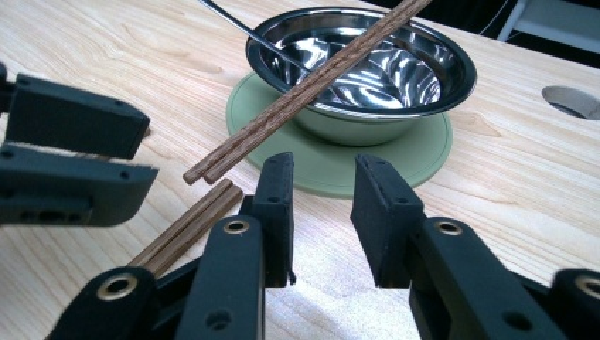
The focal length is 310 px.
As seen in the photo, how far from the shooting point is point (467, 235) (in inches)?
2.38

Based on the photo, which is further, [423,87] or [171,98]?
[171,98]

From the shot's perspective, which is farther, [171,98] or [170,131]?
[171,98]

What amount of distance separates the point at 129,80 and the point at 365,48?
186 mm

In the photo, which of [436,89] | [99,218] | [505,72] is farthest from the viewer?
[505,72]

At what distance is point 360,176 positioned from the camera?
8.6 centimetres

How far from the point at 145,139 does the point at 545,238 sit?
0.241 meters

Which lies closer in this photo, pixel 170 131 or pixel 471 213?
pixel 471 213

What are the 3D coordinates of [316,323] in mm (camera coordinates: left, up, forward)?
(-7, -64, 128)

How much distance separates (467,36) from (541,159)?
0.195 metres

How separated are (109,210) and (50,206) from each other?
0.016m

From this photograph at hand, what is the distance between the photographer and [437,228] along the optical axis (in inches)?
2.43

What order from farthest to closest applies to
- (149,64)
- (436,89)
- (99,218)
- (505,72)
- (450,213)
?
(505,72) → (149,64) → (436,89) → (450,213) → (99,218)

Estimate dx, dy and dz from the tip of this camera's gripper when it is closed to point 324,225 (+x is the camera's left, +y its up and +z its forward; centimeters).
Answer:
(-0.4, -2.3, 4.9)

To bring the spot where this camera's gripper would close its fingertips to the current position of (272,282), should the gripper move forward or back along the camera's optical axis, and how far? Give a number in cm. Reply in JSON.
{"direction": "back", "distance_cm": 3.3}

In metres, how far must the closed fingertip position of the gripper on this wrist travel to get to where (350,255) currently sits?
0.054

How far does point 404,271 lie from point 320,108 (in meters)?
0.093

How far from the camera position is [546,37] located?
53.17 inches

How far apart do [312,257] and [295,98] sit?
75mm

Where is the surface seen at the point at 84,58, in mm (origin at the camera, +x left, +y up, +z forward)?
(184, 95, 261)

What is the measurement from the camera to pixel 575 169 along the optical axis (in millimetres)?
202

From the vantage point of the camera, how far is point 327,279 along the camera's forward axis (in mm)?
141

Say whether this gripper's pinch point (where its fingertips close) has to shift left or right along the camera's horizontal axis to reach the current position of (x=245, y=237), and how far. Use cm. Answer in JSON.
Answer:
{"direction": "left", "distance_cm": 2.0}

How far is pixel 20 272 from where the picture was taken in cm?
13.6

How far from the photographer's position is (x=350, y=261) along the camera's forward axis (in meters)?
0.148

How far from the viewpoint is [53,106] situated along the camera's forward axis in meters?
0.103

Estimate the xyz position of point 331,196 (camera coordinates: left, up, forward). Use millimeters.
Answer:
(-18, -15, 173)
